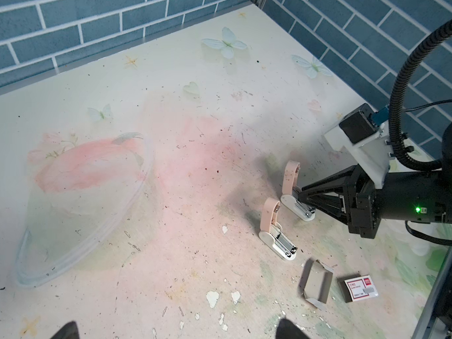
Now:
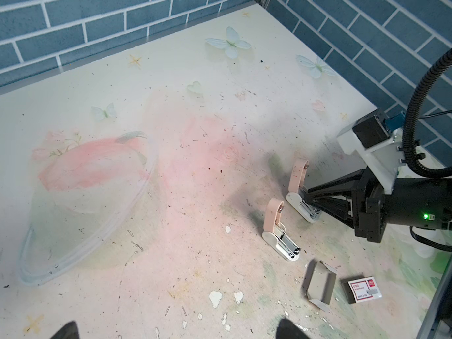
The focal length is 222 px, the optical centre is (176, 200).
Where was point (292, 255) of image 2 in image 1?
[289, 254]
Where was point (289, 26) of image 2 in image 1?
[285, 27]
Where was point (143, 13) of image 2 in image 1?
[139, 14]
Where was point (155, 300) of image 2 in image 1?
[152, 301]
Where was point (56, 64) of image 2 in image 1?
[52, 65]
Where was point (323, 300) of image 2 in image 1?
[320, 299]
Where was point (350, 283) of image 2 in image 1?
[346, 281]
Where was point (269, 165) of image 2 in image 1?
[266, 164]
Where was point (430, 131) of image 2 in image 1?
[425, 129]
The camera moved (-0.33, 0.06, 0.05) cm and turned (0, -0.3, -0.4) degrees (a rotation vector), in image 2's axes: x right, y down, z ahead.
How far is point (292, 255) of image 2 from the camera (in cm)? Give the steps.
Match in image 1: (289, 254)
Lens distortion: small
Without the rotation = (289, 254) rotated by (0, 0.3, 0.4) degrees = (290, 255)
Shift in x = 290 − 292 = -2 px, too small to triangulate
Estimated depth ≈ 35.2 cm
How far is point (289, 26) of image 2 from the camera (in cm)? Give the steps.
Match in image 1: (285, 27)
Lens distortion: small, but non-square pixels can throw off triangulation
Estimated depth ≈ 65.6 cm
